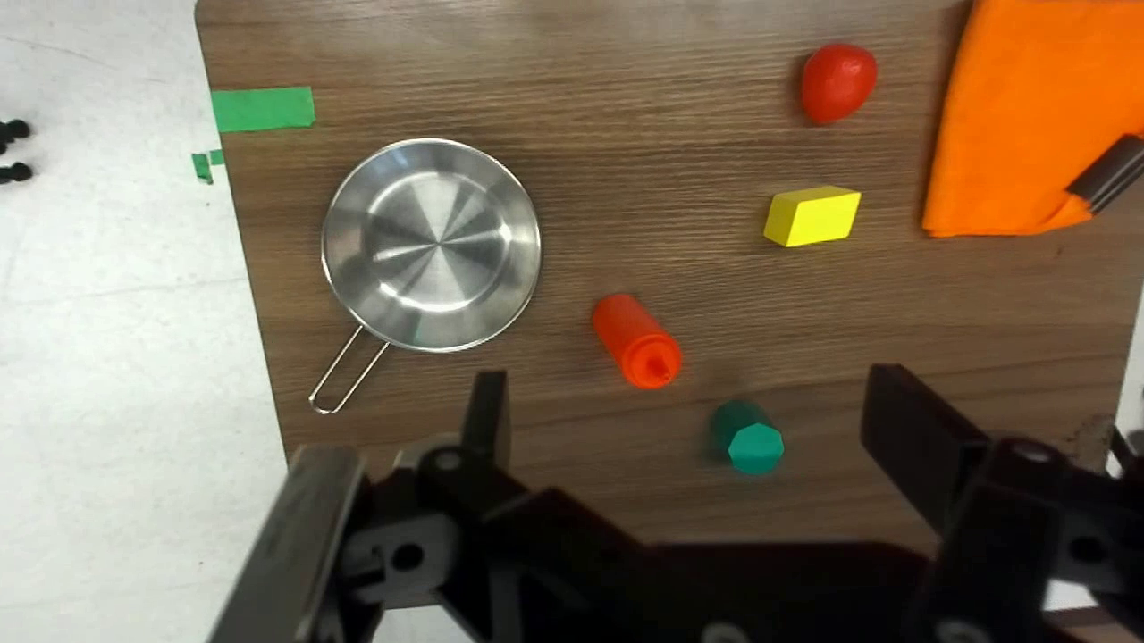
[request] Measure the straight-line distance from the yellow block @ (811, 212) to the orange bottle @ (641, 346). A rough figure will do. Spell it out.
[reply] Six inches.
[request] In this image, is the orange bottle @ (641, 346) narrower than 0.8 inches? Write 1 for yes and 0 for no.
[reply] 0
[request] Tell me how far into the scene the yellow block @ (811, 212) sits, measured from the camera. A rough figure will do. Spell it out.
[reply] Seventeen inches.
